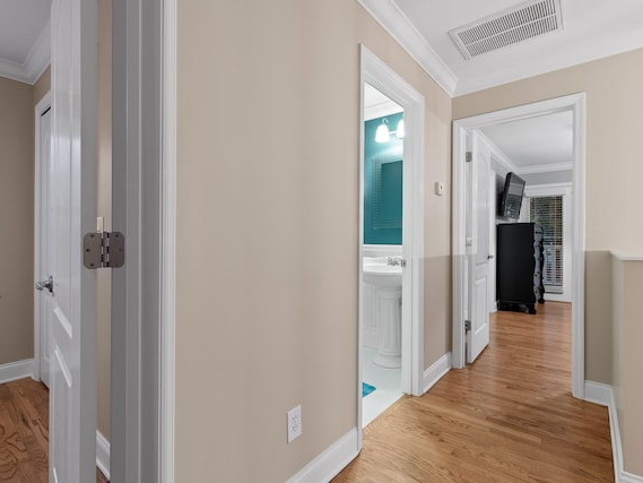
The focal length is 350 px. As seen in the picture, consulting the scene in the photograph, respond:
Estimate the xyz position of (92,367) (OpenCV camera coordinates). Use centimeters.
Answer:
(-59, 32, 88)

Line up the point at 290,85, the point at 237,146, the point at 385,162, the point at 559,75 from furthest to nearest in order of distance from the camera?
the point at 385,162 → the point at 559,75 → the point at 290,85 → the point at 237,146

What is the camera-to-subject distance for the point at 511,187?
5815 millimetres

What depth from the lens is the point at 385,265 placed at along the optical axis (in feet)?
10.9

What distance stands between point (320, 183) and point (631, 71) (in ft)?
7.67

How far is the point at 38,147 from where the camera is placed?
2.71 m

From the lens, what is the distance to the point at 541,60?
257cm

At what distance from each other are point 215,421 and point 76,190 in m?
0.80

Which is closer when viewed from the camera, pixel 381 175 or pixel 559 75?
pixel 559 75

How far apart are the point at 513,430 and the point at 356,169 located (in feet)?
5.86

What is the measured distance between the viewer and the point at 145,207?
947mm

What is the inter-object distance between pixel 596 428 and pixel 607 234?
1233 millimetres

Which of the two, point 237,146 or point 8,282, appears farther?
point 8,282

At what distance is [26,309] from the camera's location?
2.85 m

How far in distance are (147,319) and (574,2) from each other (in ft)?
8.82

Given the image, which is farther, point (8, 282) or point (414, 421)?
point (8, 282)

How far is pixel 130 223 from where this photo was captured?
3.11 feet

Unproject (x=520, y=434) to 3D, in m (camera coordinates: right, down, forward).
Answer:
(1.15, 1.12, 2.00)

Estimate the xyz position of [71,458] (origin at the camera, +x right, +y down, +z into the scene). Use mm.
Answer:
(-669, 581, 928)

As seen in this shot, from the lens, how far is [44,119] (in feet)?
8.92

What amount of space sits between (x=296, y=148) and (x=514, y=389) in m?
2.43

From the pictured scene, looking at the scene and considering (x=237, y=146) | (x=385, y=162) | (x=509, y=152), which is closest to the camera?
(x=237, y=146)

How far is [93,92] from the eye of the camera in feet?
2.86
